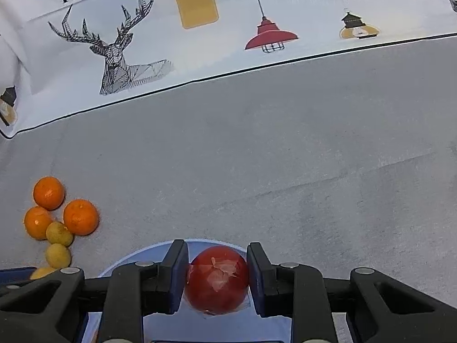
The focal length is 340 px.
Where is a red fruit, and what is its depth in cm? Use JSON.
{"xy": [218, 286], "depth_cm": 12.8}
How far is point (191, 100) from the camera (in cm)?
44.1
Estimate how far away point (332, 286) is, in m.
0.09
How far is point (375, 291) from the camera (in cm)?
7.7
